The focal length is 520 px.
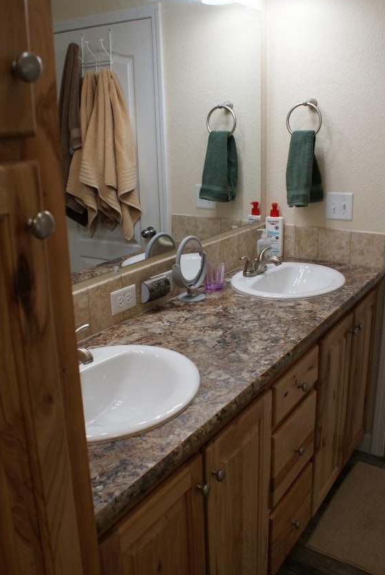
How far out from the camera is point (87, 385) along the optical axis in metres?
1.30

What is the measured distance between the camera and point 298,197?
220 centimetres

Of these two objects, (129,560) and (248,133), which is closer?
(129,560)

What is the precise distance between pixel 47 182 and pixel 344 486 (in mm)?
2066

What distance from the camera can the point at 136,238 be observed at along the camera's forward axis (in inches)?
68.4

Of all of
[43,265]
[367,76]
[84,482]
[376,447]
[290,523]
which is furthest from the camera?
[376,447]

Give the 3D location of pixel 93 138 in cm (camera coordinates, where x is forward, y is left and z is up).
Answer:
(150, 29, 43)

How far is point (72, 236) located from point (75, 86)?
417 mm

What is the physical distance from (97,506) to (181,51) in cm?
159

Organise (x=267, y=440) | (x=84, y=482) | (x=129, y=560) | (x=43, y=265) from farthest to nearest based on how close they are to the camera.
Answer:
(x=267, y=440), (x=129, y=560), (x=84, y=482), (x=43, y=265)

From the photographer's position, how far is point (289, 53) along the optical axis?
2.21 m

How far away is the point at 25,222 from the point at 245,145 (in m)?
1.84

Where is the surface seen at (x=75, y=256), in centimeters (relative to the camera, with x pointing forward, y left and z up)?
(152, 34, 9)

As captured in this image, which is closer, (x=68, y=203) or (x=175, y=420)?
(x=175, y=420)

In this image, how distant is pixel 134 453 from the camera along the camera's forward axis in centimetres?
100

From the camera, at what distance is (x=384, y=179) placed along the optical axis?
2.12 meters

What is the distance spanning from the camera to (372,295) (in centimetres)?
217

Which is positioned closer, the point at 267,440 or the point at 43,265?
the point at 43,265

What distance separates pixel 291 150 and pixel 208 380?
1321 millimetres

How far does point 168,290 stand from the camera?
181cm

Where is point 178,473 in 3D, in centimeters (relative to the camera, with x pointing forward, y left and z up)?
(107, 3, -38)

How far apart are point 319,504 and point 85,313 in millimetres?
1194

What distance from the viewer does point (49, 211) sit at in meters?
0.61
